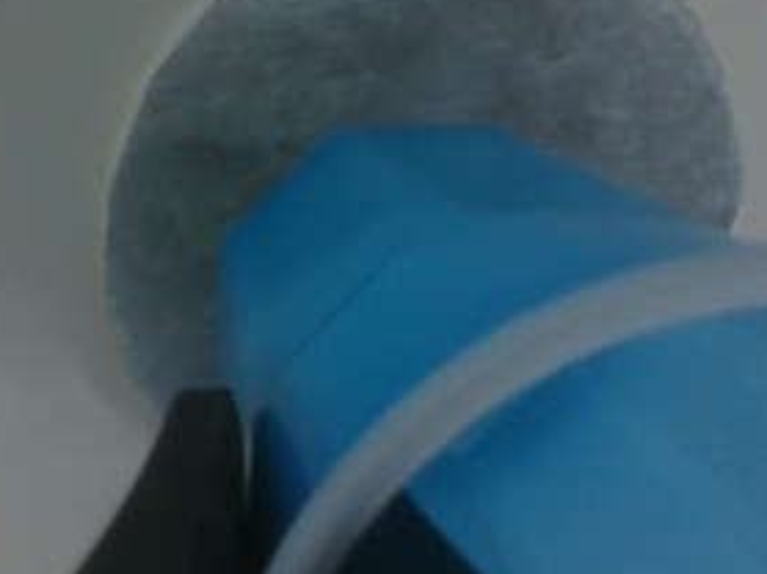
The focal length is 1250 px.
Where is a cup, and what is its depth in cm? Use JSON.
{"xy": [555, 293], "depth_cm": 18.9}
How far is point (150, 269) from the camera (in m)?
0.171
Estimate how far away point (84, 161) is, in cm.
17.0
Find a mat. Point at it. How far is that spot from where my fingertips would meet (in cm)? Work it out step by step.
Where the fingertips would meet: pixel (279, 474), depth ≈ 11.9 cm
Mat: pixel (451, 20), depth ≈ 17.2 cm
Ahead = object depth − fingertip depth = 17.2 − 11.9 = 5.3 cm
Right of the fingertips ≈ 2.5 cm
Down from the fingertips ≈ -5.0 cm
Straight-line distance = √(ahead² + right² + down²) = √(5.3² + 2.5² + (-5.0)²) = 7.7 cm
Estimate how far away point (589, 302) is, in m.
0.190
